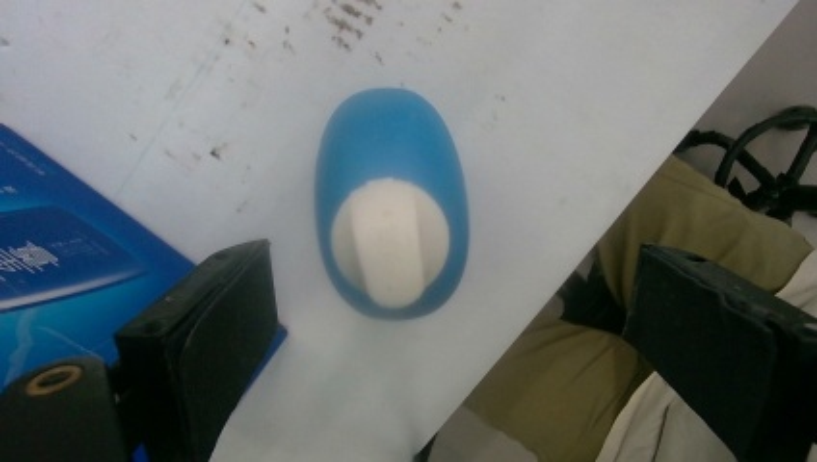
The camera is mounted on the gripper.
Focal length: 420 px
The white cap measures 3.2 centimeters across.
